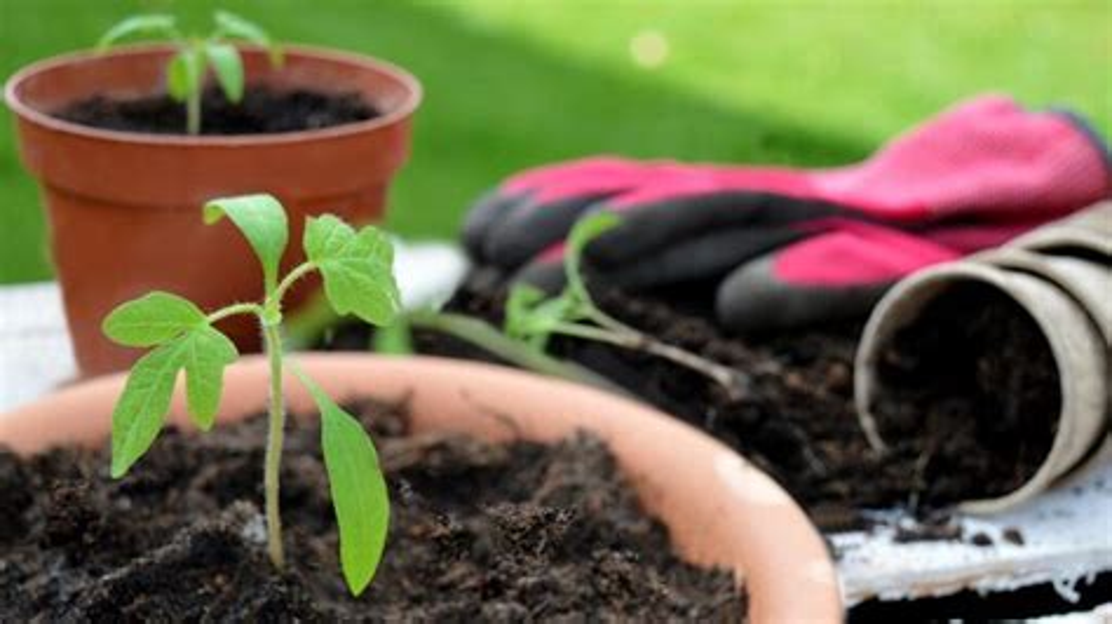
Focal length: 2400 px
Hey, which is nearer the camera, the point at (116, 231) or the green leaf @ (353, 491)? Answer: The green leaf @ (353, 491) is closer.
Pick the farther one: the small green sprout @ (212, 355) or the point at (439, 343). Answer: Probably the point at (439, 343).
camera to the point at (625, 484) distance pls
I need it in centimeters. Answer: 52.2 cm.
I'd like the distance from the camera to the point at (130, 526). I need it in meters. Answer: 0.499 m or so.
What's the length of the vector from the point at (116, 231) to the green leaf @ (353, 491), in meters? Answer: It's about 0.210 m.
